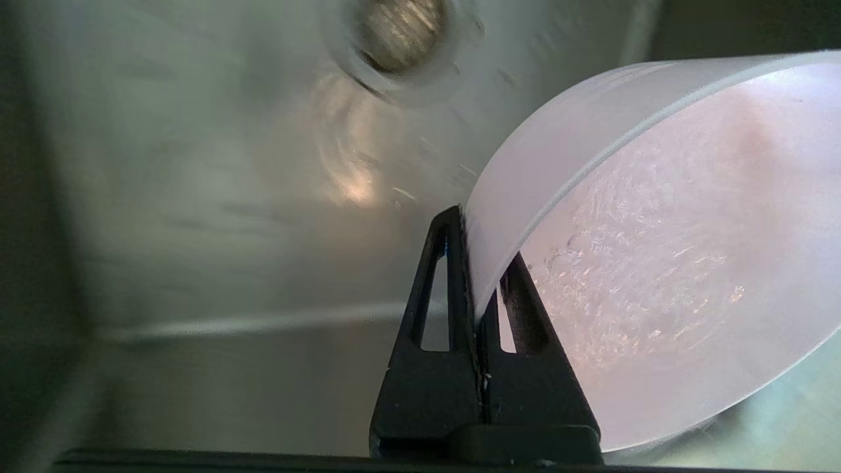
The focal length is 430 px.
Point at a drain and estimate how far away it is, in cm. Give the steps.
Pixel: (401, 23)
Opposite edges: (359, 37), (441, 37)
Apparent size = 441 - 359 = 82 px
True size ~ 6.8 cm
Depth = focal length * true size / apparent size = 430 * 6.8 / 82 = 35.7 cm
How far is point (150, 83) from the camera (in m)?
0.291
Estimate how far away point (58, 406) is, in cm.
28.6
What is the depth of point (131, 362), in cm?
34.5
